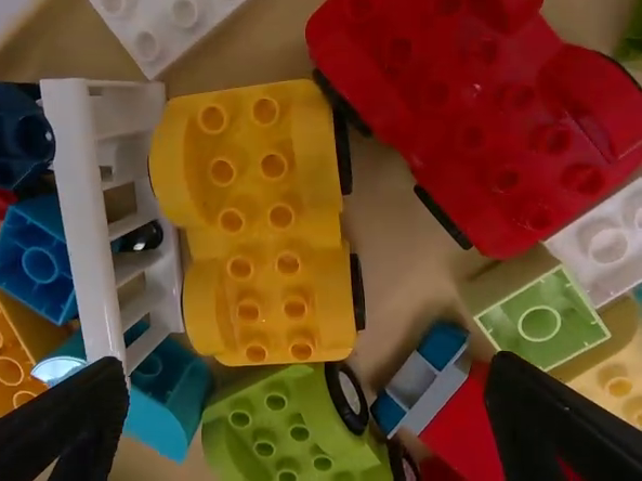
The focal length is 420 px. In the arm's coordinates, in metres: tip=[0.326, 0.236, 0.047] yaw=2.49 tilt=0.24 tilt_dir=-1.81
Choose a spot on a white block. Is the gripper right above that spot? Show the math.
White block: pixel (187, 4)
Going straight down, the gripper lands at: (320, 299)
Gap right in the picture ≈ -0.044 m
Gap up in the picture ≈ 0.094 m
Picture right, in the arm's axes = (cos(yaw), sin(yaw)) = (cos(2.49), sin(2.49)) = (-0.795, 0.606)
Picture up, in the arm's axes = (-sin(yaw), cos(yaw)) = (-0.606, -0.795)
Move = gap right × picture right + gap up × picture up = -0.044 × (-0.795, 0.606) + 0.094 × (-0.606, -0.795) = (-0.022, -0.101) m
New position = tip + move = (0.326, 0.236) + (-0.022, -0.101) = (0.304, 0.135) m
Length of the move = √((-0.022)² + (-0.101)²) = 0.103 m
Lined up (within 0.02 m)? 0.103 ≥ 0.02, so no
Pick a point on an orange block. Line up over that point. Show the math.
Orange block: pixel (3, 351)
Going straight down, the gripper lands at: (320, 299)
Gap right in the picture ≈ -0.126 m
Gap up in the picture ≈ -0.029 m
Picture right, in the arm's axes = (cos(yaw), sin(yaw)) = (cos(2.49), sin(2.49)) = (-0.795, 0.606)
Picture up, in the arm's axes = (-sin(yaw), cos(yaw)) = (-0.606, -0.795)
Move = gap right × picture right + gap up × picture up = -0.126 × (-0.795, 0.606) + (-0.029) × (-0.606, -0.795) = (0.118, -0.053) m
New position = tip + move = (0.326, 0.236) + (0.118, -0.053) = (0.444, 0.183) m
Length of the move = √(0.118² + (-0.053)²) = 0.129 m
Lined up already (within 0.02 m)? 0.129 ≥ 0.02, so no
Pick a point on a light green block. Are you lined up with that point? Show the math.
Light green block: pixel (541, 324)
Going straight down, the gripper lands at: (320, 299)
Gap right in the picture ≈ 0.072 m
Gap up in the picture ≈ -0.008 m
Picture right, in the arm's axes = (cos(yaw), sin(yaw)) = (cos(2.49), sin(2.49)) = (-0.795, 0.606)
Picture up, in the arm's axes = (-sin(yaw), cos(yaw)) = (-0.606, -0.795)
Move = gap right × picture right + gap up × picture up = 0.072 × (-0.795, 0.606) + (-0.008) × (-0.606, -0.795) = (-0.052, 0.050) m
New position = tip + move = (0.326, 0.236) + (-0.052, 0.050) = (0.274, 0.286) m
Length of the move = √((-0.052)² + 0.050²) = 0.072 m
Lined up (within 0.02 m)? 0.072 ≥ 0.02, so no
